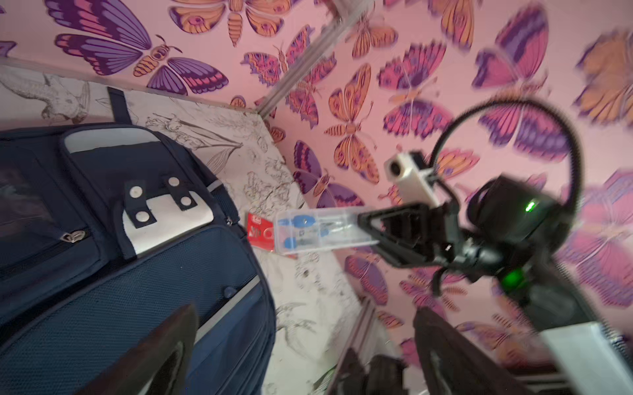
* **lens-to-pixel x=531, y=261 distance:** 25 centimeters
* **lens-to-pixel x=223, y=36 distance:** 51 centimeters
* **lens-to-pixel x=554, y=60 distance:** 48 centimeters
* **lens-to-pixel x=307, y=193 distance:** 83 centimeters
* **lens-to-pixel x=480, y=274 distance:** 27 centimeters
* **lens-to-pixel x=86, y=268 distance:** 22 centimeters
